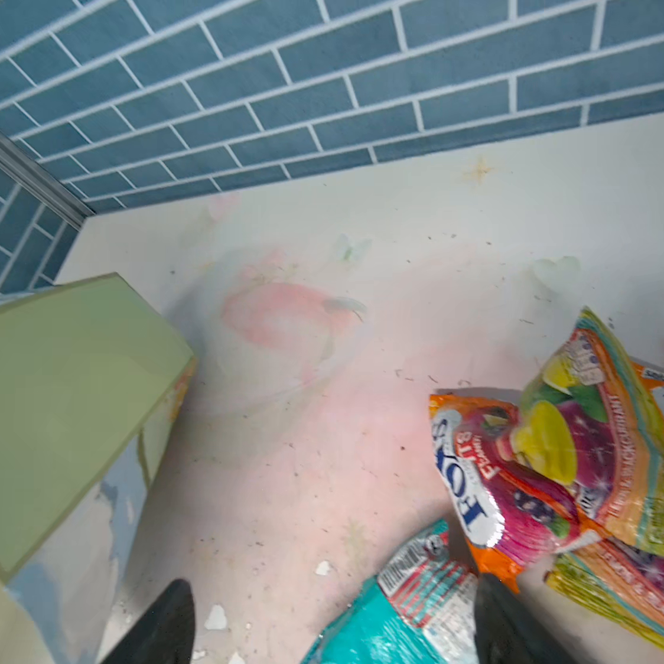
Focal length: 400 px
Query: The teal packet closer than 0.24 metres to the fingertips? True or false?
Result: True
